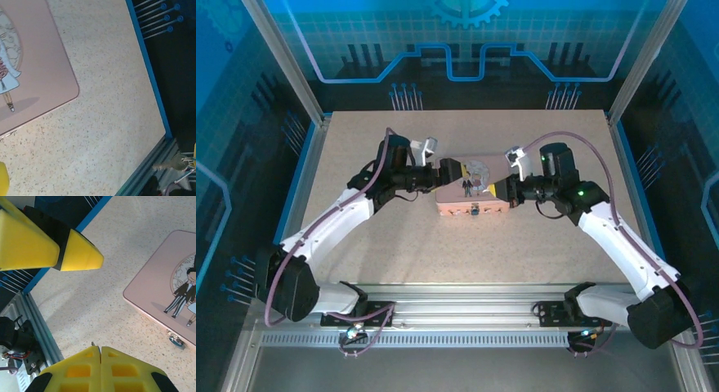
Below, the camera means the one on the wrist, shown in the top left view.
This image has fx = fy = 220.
pixel x=143, y=155 distance to camera (m):
0.582
viewer distance to pixel x=148, y=41 (m):
0.729
farther from lens, pixel x=79, y=119 or pixel x=38, y=66:
pixel x=79, y=119
d(pixel x=79, y=119, pixel x=148, y=41) (m):
0.435
